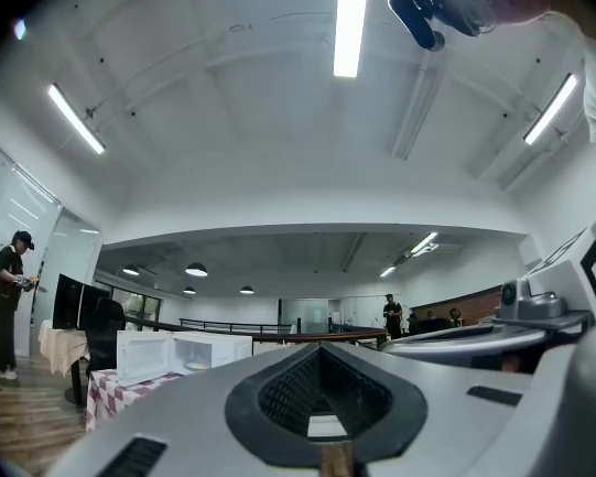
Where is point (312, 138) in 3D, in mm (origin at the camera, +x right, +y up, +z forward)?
(193, 1550, 2411)

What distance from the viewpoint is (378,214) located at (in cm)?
176.6

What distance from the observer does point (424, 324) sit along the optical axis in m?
0.74

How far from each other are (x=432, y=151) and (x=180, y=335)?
12.136 feet

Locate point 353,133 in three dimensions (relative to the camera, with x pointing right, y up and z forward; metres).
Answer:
(0.783, 1.591, 2.248)

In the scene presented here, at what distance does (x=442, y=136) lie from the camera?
6.122 feet

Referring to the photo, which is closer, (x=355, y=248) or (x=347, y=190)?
(x=347, y=190)

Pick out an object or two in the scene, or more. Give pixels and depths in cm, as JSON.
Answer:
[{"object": "microwave", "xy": [182, 354], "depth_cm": 79.9}]

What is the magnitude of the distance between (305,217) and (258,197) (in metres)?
0.67

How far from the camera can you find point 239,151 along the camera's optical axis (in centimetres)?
256.9

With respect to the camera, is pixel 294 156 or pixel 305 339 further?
pixel 294 156

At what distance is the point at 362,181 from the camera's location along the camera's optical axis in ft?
6.64

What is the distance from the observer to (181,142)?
246.6cm

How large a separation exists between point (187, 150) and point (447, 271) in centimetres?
692.6

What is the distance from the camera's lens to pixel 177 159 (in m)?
2.73

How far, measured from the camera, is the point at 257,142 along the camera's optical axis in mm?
2610

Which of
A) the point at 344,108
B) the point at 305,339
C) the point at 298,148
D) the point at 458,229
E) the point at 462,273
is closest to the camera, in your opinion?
the point at 305,339

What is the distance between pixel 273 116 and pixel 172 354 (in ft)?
9.38
